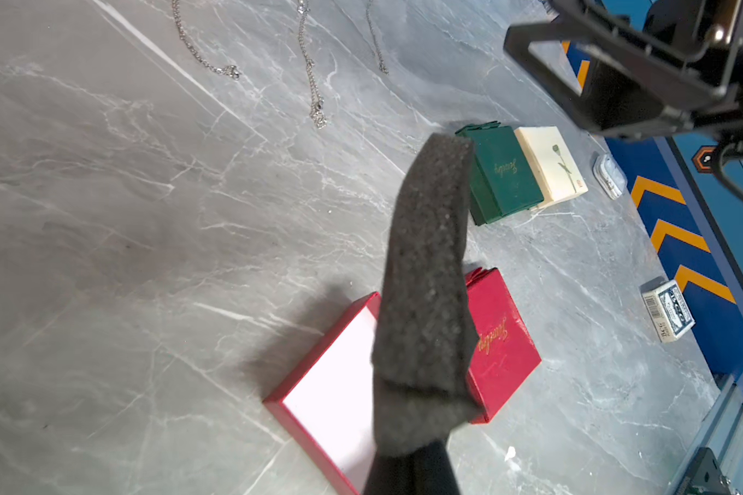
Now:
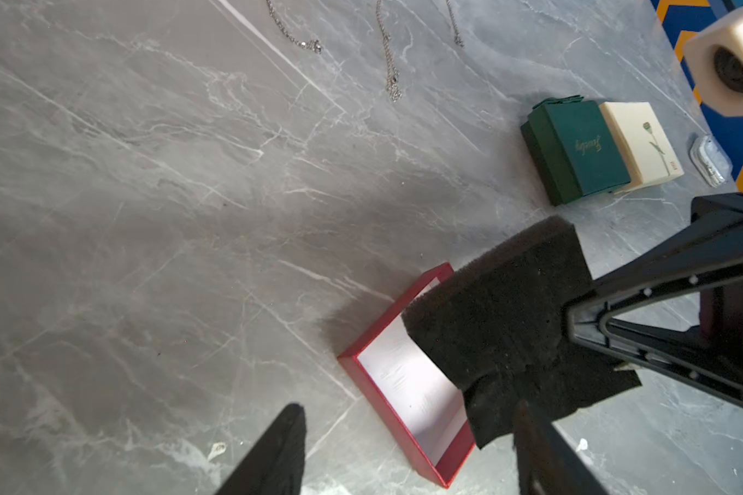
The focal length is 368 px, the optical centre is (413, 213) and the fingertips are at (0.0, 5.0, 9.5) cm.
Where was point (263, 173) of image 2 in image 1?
[174, 209]
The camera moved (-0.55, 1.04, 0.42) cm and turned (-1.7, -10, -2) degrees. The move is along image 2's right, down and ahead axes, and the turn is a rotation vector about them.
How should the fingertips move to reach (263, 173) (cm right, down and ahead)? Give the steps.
In image 1: (174, 209)
Lens distortion: small, but non-square pixels can throw off triangulation
Depth ≈ 23.0 cm
Right of the camera ≈ -9.4 cm
Down from the camera ≈ -2.3 cm
From the fingertips = (right, down, depth) − fingertips = (-9.4, -2.3, 23.0) − (0.0, 5.0, 9.5) = (-9.4, -7.3, 13.5) cm
Is that point where the fingertips would close? no
